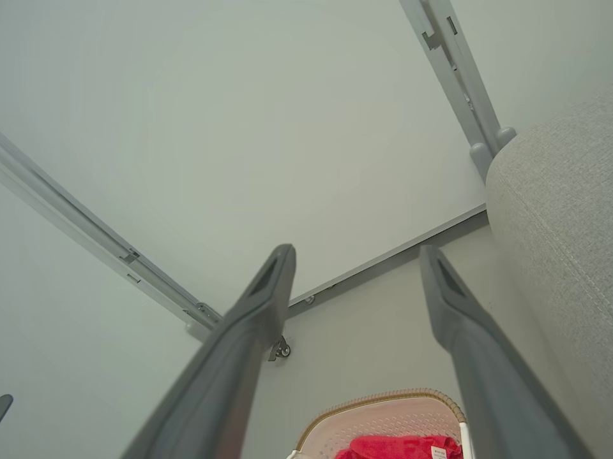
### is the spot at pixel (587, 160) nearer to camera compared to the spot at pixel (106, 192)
Yes.

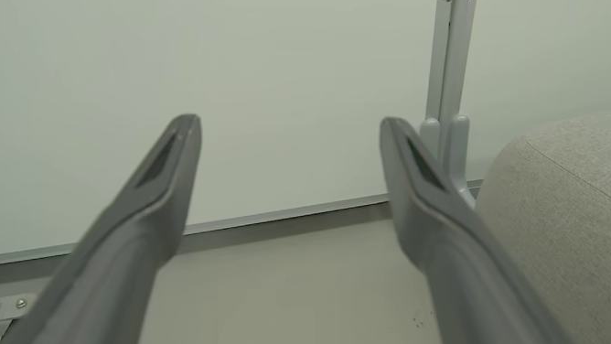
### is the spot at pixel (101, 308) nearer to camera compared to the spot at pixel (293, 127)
Yes.

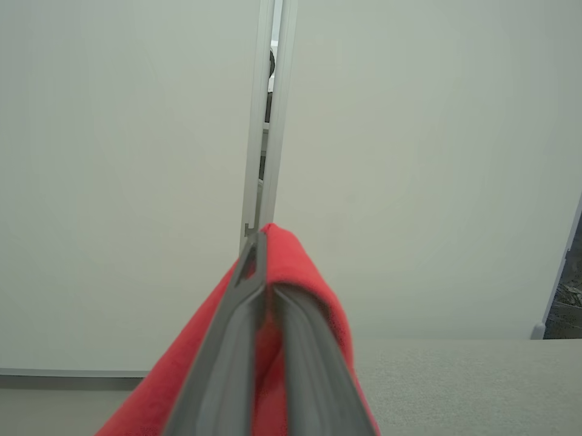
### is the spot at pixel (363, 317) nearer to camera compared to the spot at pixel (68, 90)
No.

